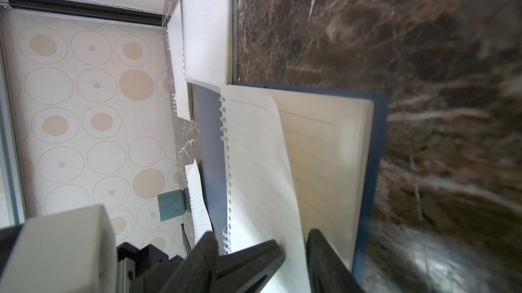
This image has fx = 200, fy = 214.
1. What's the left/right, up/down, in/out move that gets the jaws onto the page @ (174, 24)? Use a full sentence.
The TCP reaches the page @ (174, 24) after a tool-frame translation of 7.1 in left, 3.2 in up and 15.4 in forward.
